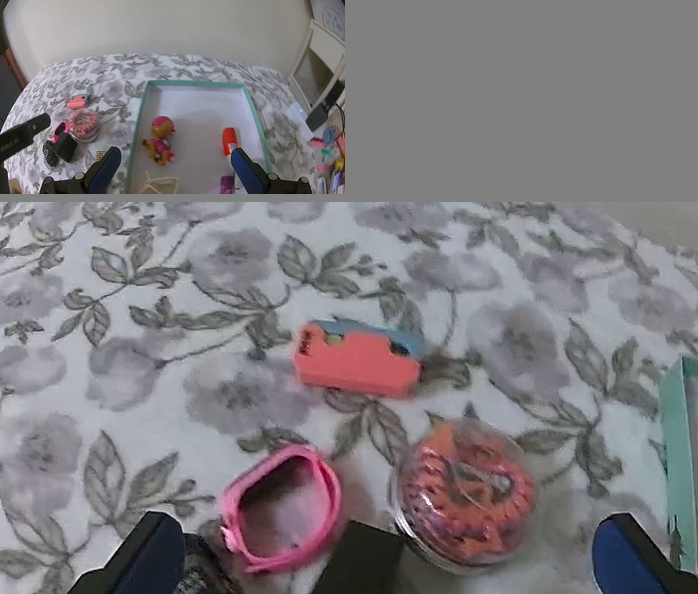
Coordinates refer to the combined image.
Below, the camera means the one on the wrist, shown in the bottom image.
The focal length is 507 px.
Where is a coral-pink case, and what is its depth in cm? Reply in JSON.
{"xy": [359, 361], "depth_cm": 27.6}
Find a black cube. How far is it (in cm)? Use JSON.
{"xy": [355, 593], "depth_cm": 18.1}
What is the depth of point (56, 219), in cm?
37.4
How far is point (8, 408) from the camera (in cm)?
25.5
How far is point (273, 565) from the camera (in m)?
0.21
